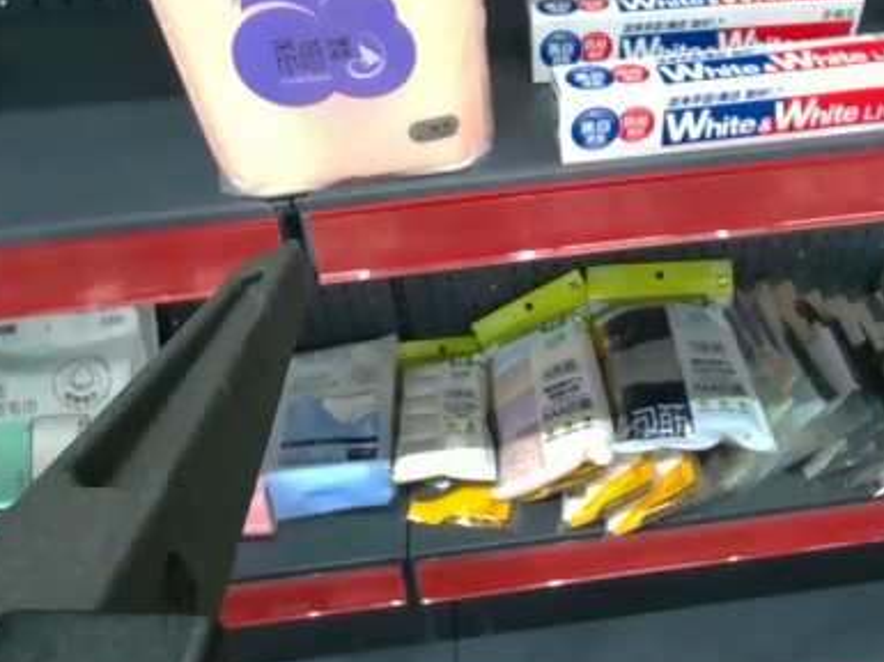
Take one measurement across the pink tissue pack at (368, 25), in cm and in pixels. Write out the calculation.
Physical size ≈ 15.0 cm
Edges: (167, 39), (484, 18)
Size in the image = √((484 − 167)² + (39 − 18)²) = 318 px
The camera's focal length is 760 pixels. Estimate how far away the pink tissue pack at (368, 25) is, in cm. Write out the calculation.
Distance = focal length × physical size / size in the image = 760 × 15.0 / 318 = 35.8 cm
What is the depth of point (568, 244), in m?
0.423
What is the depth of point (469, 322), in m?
0.853
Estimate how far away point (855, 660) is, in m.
0.974
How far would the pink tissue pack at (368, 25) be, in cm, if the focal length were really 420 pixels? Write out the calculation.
Distance = focal length × physical size / size in the image = 420 × 15.0 / 318 = 19.8 cm
